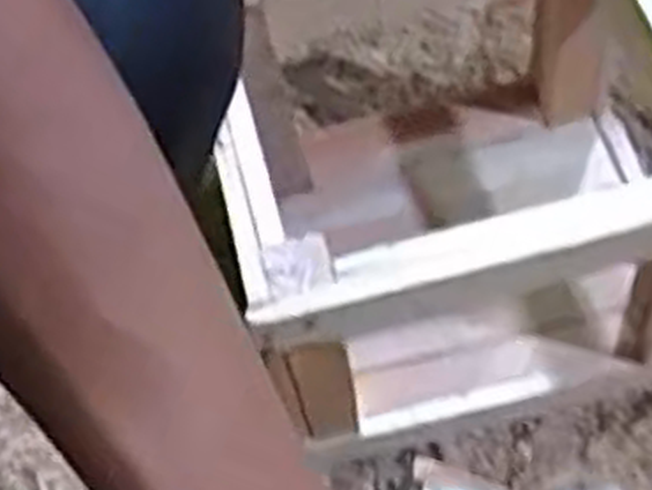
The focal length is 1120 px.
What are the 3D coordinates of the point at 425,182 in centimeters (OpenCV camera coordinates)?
(5.1, -3.3, 58.6)

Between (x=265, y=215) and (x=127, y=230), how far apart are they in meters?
0.146

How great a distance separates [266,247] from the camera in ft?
1.347

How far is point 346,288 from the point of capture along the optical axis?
0.396 meters

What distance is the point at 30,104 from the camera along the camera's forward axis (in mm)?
250

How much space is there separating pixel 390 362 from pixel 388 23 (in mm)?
249

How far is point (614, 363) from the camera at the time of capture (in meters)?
0.523

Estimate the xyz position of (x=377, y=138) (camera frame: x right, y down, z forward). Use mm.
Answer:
(27, -57, 599)

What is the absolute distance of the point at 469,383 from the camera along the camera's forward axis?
0.529m

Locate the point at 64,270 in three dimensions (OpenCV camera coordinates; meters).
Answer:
(-0.061, 0.006, 0.258)

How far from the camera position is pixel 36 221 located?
253 millimetres

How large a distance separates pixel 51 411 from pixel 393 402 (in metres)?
0.266

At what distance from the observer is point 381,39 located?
686 millimetres

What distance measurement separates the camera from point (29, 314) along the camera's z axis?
0.262m

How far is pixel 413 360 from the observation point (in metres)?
0.538
